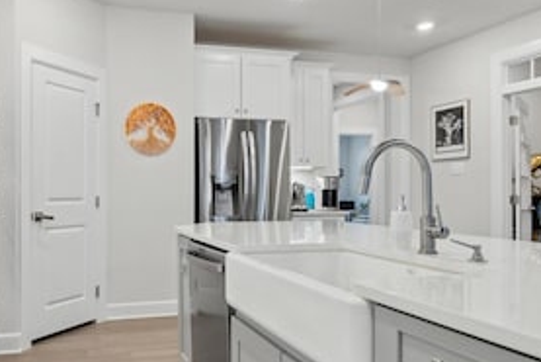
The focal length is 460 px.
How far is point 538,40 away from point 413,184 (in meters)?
2.09

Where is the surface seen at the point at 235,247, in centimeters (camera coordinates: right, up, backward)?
(-16, -26, -180)

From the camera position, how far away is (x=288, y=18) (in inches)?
187

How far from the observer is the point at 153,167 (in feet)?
13.3

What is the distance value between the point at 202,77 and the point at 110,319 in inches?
96.5

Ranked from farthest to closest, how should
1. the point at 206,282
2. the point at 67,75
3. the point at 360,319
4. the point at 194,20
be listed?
the point at 194,20, the point at 67,75, the point at 206,282, the point at 360,319

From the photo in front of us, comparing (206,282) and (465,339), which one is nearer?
(465,339)

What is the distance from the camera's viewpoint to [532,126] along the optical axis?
21.3ft

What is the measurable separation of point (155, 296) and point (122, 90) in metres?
1.87

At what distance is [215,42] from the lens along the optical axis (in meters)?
5.28

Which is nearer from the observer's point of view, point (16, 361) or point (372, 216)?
point (16, 361)

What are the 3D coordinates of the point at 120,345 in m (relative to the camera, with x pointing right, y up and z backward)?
(-1.11, -1.19, -3.18)

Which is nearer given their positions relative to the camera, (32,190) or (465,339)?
(465,339)

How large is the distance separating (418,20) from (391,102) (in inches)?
60.0

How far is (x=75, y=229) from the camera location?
137 inches

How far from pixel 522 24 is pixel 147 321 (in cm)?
449

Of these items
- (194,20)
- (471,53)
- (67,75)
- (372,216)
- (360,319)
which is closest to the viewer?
(360,319)

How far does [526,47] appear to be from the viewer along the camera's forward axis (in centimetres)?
493

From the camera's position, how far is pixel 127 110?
156 inches

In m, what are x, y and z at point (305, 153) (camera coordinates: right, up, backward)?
(0.31, 0.30, -5.31)

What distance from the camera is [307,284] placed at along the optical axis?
123 cm

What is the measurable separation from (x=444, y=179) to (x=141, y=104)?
362 cm

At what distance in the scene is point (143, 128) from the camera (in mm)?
4012
